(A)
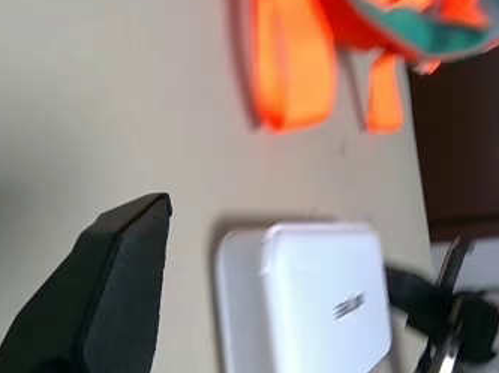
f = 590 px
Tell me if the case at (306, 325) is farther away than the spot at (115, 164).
Yes

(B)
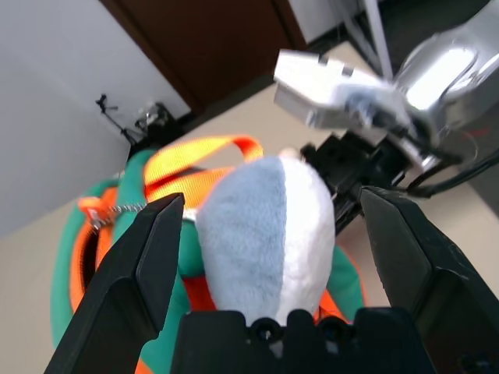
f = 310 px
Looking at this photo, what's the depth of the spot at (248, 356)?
It's 60 mm away.

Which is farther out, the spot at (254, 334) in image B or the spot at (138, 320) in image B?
The spot at (138, 320) in image B, by depth.

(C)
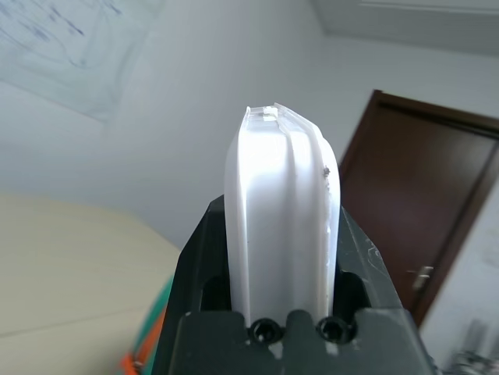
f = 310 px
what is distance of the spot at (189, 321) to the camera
Somewhere near 65 mm.

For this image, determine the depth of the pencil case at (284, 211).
76 mm from the camera.

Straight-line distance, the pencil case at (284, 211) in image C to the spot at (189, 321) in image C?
About 33 mm.

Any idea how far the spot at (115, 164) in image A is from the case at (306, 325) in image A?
About 113 mm, straight-line.

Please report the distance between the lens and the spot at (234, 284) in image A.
The spot at (234, 284) in image A sits about 241 mm away.

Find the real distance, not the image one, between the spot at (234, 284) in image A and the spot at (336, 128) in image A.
Looks like 231 mm.

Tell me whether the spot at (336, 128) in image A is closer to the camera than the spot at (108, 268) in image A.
No

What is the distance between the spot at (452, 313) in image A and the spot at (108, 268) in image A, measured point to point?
I'd say 405 mm.

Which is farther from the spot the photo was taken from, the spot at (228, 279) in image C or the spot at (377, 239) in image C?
The spot at (377, 239) in image C is the farther one.

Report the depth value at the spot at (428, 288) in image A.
Maybe 462 mm.

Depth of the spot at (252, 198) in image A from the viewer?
It's roughly 295 mm from the lens.

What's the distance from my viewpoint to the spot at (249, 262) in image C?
It's about 78 mm away.

